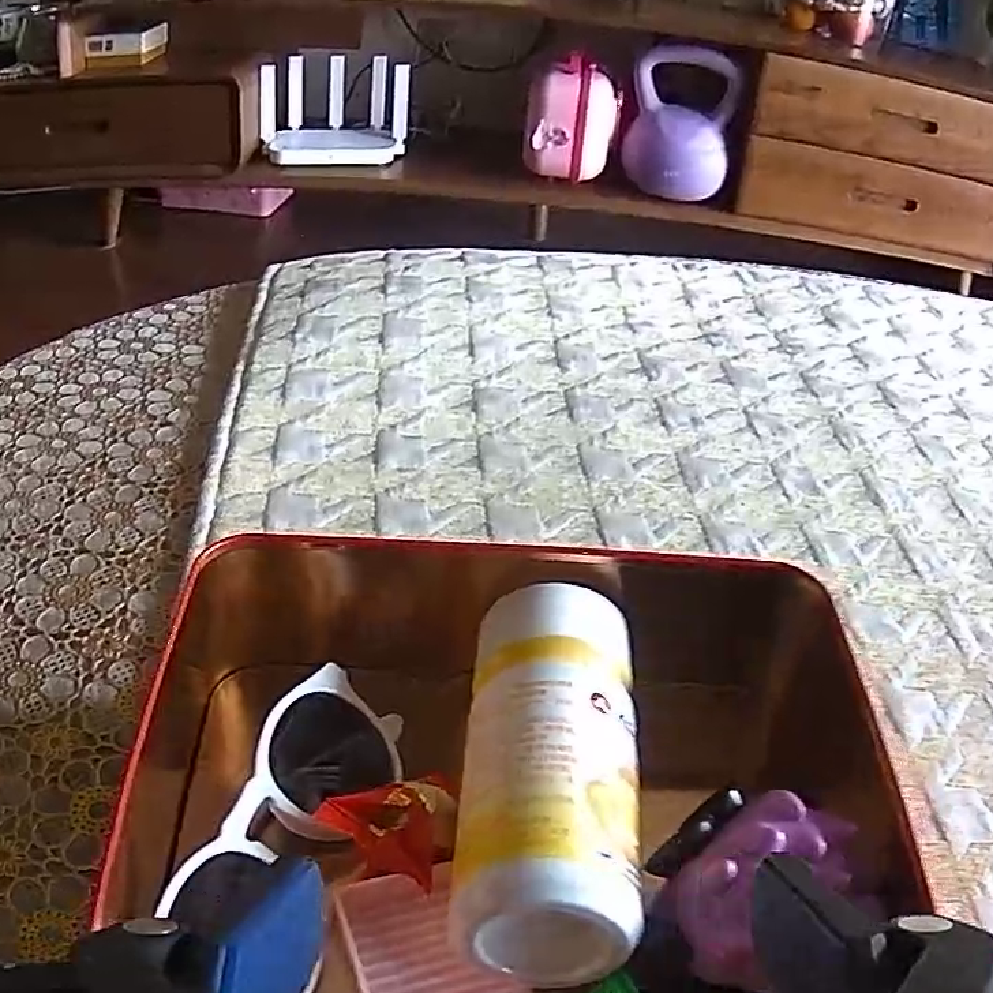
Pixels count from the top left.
Question: Swinging the camera to the left, is the red tin at x=156, y=704 lost from view earlier or later than the middle of the current shot?
A) earlier
B) later
Answer: B) later

Question: If a gripper meant to grasp the leftmost of the white-and-yellow bottle at x=551, y=759 or the purple spiky toy in the image slipped onto the other one, which did it end up grasping?
A) the purple spiky toy
B) the white-and-yellow bottle
Answer: A) the purple spiky toy

Question: Printed on a clear overhead transparency and flipped over, which side of the white-and-yellow bottle at x=551, y=759 would the purple spiky toy show up on, right or left?
A) right
B) left
Answer: B) left

Question: If an object sitting exactly at the photo's centre swapped places with the red tin at x=156, y=704, which way would the red tin at x=156, y=704 move, right or left?
A) right
B) left
Answer: A) right

